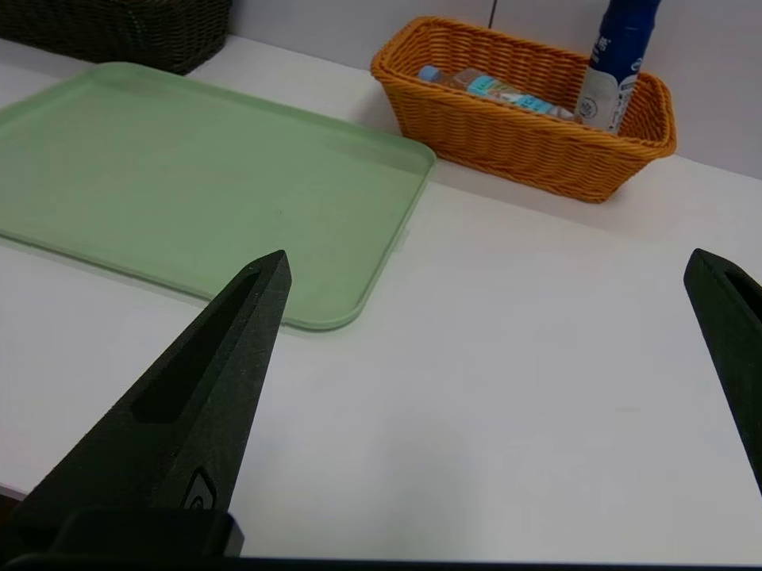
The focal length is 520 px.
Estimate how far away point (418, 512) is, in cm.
27.8
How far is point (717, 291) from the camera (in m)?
0.10
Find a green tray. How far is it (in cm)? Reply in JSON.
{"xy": [160, 175], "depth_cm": 44.4}
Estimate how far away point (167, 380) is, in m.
0.08
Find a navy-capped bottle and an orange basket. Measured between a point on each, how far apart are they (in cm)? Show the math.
Navy-capped bottle: pixel (605, 88), depth ≈ 48.7 cm
Orange basket: pixel (555, 155), depth ≈ 48.6 cm
Offset across the image ≈ 8.1 cm
Depth offset = 48.7 - 48.6 = 0.1 cm
Straight-line distance = √(offset across the image² + depth offset²) = √(8.1² + 0.1²) = 8.1 cm
